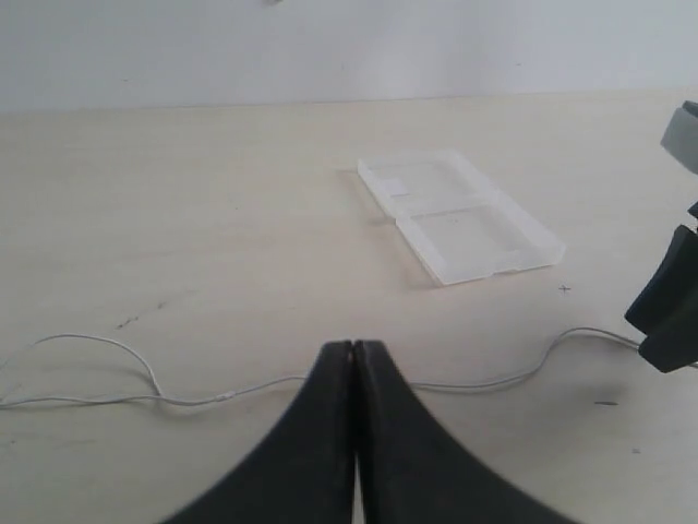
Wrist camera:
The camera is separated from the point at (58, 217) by 443 millimetres.
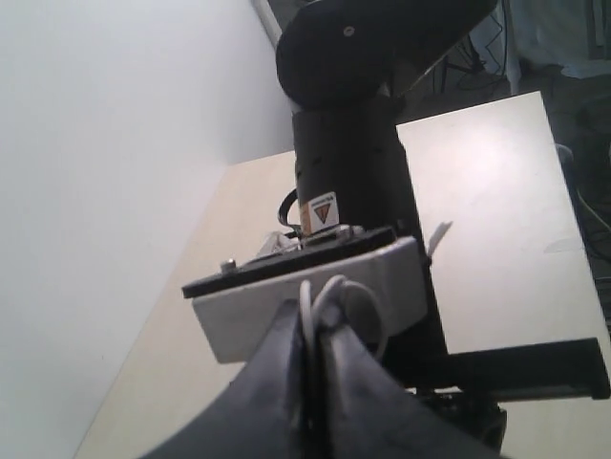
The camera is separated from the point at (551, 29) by 2169 millimetres.
